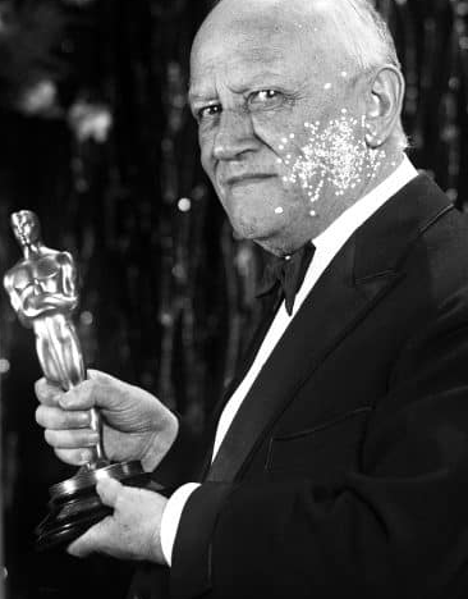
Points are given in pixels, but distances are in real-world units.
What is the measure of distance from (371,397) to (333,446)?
0.19 ft

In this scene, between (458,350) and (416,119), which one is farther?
(416,119)

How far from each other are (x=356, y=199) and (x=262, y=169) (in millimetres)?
98

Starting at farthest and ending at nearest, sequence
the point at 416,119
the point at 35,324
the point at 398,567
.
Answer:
the point at 416,119
the point at 35,324
the point at 398,567

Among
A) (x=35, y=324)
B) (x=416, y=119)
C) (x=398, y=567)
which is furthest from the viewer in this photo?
(x=416, y=119)

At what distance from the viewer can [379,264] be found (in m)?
1.37

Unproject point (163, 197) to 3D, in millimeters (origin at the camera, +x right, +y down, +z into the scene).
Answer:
(-190, -271, 3918)

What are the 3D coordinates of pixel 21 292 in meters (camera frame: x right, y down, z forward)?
(-0.21, -0.01, 1.45)

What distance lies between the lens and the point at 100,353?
3983 mm

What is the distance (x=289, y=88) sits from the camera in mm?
1377

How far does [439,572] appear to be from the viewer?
1.23 meters

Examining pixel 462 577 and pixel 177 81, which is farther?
pixel 177 81

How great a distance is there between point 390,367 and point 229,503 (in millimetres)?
192

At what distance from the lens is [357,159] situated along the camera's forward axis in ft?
4.63

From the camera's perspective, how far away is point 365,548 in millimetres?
1224

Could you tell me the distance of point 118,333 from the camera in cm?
398

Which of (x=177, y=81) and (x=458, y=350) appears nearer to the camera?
(x=458, y=350)

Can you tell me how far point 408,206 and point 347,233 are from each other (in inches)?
2.5

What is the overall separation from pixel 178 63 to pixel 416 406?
2766 millimetres

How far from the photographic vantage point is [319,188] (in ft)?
4.61

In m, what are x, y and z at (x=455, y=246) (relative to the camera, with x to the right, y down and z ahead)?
(0.21, -0.05, 1.35)

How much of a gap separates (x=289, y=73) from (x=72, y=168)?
9.00 ft

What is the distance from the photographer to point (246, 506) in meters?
1.28
